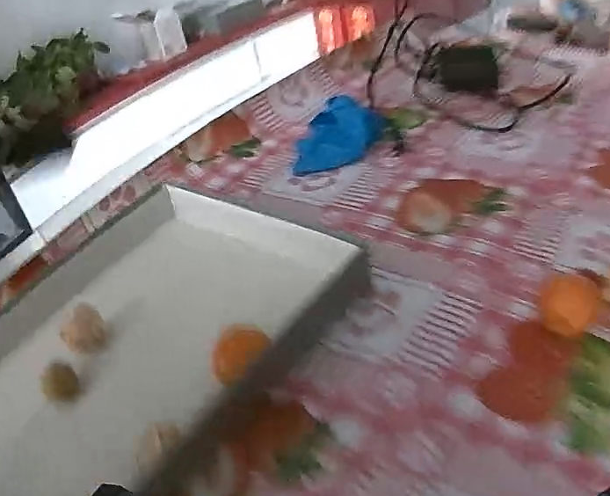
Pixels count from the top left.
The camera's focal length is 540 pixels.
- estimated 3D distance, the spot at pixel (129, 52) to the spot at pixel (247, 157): 170.5 centimetres
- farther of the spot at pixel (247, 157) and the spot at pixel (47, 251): the spot at pixel (247, 157)
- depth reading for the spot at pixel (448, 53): 56.6 centimetres
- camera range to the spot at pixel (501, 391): 25.9 centimetres
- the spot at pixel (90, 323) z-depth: 33.8 centimetres
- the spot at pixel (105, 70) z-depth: 186.5 centimetres
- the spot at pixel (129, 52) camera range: 195.2 centimetres
